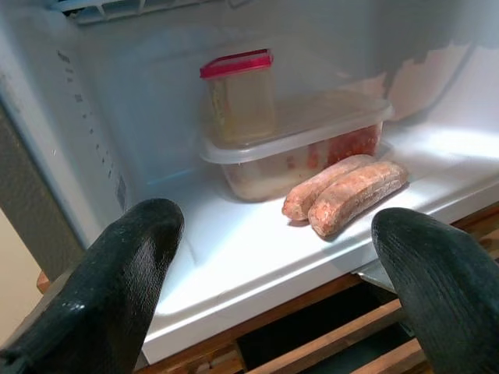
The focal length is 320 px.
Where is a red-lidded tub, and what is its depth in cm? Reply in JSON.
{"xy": [238, 93], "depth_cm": 27.0}
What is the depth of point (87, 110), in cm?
22.5
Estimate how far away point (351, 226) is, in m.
0.241
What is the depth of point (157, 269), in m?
0.083
